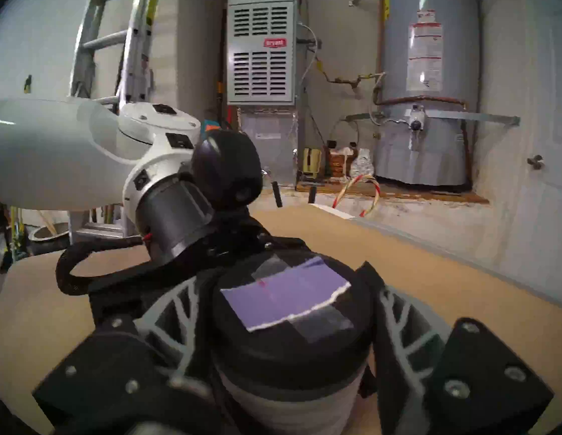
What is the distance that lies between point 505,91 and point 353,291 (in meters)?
1.667

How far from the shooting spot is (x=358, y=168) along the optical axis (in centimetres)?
154.7

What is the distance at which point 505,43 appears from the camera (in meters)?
0.951

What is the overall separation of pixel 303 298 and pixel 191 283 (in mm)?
46

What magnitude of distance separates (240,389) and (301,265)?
0.056 m

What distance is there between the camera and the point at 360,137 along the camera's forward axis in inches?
66.21

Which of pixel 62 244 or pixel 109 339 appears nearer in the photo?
pixel 109 339

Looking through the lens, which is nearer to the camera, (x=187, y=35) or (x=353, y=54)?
(x=187, y=35)

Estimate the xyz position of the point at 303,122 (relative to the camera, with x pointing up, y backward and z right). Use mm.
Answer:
(640, -1603, 147)

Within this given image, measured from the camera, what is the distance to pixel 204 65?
1.465 m

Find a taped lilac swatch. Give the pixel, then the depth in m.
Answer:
(285, 294), 0.097 m

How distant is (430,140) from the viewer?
124.6 cm

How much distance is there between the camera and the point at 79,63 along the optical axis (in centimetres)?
97.8

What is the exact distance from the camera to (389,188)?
136.0cm

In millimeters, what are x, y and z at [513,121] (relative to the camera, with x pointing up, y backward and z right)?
(492, -983, 1176)

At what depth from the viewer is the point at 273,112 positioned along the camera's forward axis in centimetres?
137.0

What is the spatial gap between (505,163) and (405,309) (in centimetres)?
157.4

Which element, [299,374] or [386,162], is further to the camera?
[386,162]
